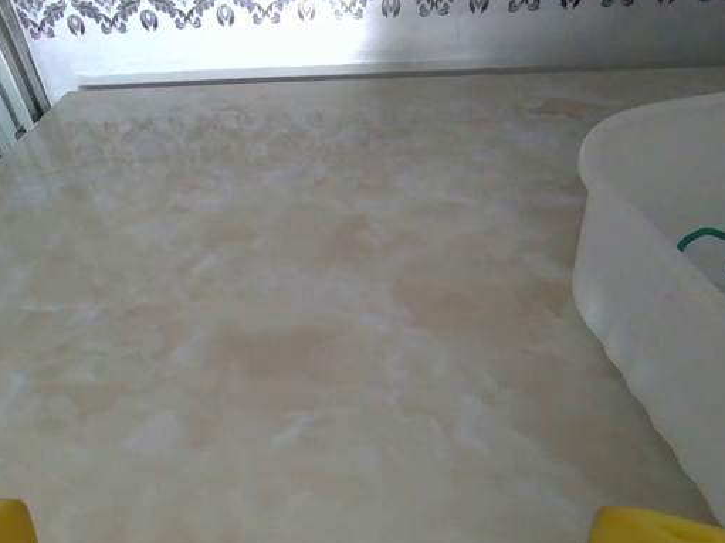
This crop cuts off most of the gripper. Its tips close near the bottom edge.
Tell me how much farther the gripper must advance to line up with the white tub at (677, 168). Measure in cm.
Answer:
It's 14.5cm.
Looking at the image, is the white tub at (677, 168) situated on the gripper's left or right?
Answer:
Right!
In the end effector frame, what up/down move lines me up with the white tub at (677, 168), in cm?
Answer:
Estimate: 3.5cm up.
